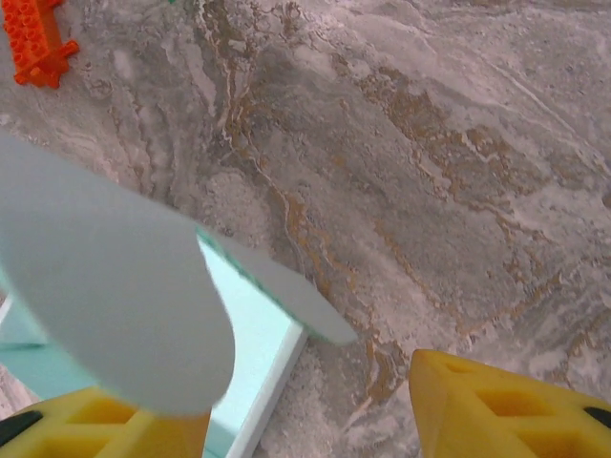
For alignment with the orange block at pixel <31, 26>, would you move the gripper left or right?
Left
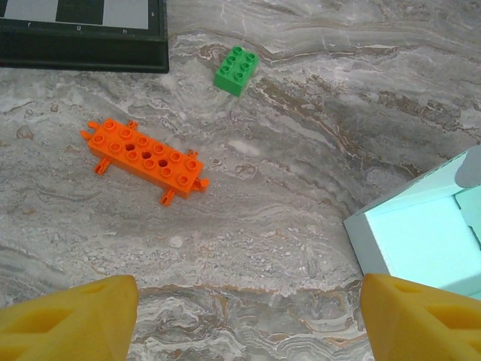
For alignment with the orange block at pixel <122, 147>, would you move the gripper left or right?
Left
